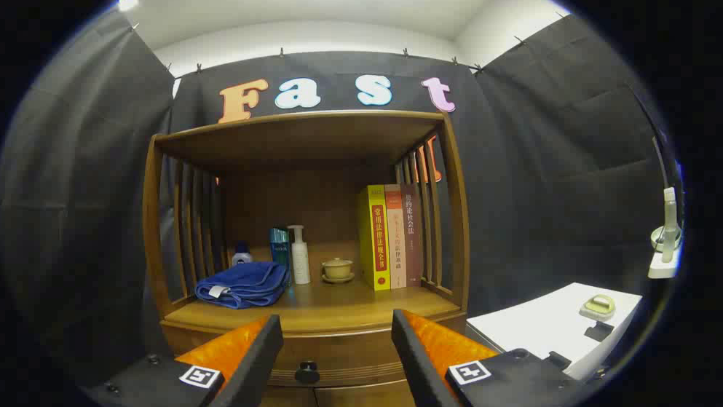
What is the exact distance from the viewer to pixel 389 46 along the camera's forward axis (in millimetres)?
1416

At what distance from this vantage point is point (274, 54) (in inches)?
49.55

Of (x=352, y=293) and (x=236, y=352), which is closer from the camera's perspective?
(x=236, y=352)

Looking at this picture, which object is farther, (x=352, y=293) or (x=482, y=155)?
(x=482, y=155)

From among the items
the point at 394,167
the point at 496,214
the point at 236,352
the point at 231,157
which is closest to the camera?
the point at 236,352

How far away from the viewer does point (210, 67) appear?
1159 millimetres

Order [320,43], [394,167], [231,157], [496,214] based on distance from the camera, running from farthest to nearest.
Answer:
[320,43], [496,214], [394,167], [231,157]

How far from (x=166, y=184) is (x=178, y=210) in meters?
0.72

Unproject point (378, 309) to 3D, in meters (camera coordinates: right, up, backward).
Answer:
(0.035, -0.224, -0.402)

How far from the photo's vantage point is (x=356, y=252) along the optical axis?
0.71m

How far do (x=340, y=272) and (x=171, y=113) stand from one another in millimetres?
1466

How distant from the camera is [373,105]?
126.3 centimetres

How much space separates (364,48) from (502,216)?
61.38 inches

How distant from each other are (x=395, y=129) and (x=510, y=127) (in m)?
1.26

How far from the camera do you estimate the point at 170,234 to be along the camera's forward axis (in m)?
0.85

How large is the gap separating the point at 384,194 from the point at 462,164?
0.84 metres

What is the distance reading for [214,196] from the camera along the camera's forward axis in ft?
1.98

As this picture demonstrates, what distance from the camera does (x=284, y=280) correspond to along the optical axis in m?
0.52

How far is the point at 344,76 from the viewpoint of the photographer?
1.28 meters

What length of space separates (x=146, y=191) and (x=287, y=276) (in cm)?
39.7

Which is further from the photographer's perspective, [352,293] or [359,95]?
[359,95]

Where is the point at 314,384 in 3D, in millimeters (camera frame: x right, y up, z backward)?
(-69, -348, -284)

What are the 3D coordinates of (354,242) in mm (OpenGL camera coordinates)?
(-19, -137, -717)
